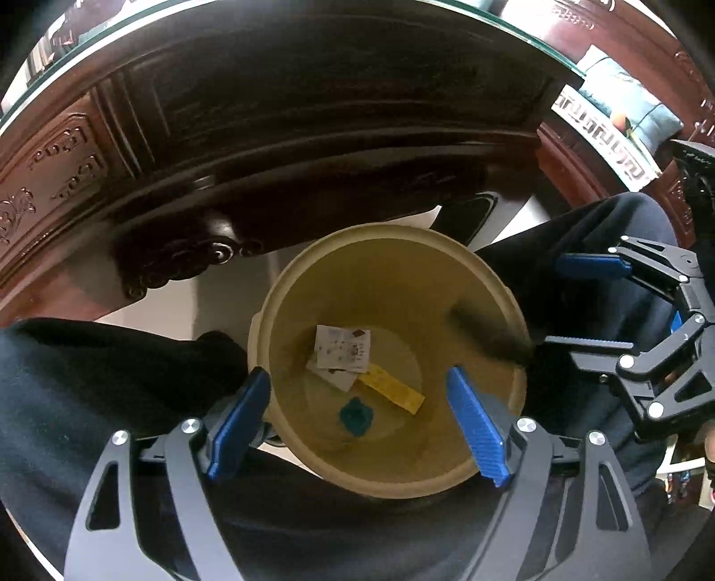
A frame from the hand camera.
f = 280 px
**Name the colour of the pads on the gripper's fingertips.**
Blue

**From where the camera stands, is the small teal scrap located at 355,416 or the beige round bin located at 380,232 closer?**
The beige round bin

**Figure out whether the spot at pixel 297,70 or the carved dark wooden table located at 268,134 is nearer the camera.**
The spot at pixel 297,70

**How much distance separates the camera from the white printed paper located at 342,348?**
0.448 m

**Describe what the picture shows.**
A gripper with padded fingers is held over a round bin with a few scraps in it, between a person's dark-clothed legs and in front of carved dark wooden furniture.

**Find out if the yellow strip located at 393,389 is farther than 0.9 m from the camera**
No

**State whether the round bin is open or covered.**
Open

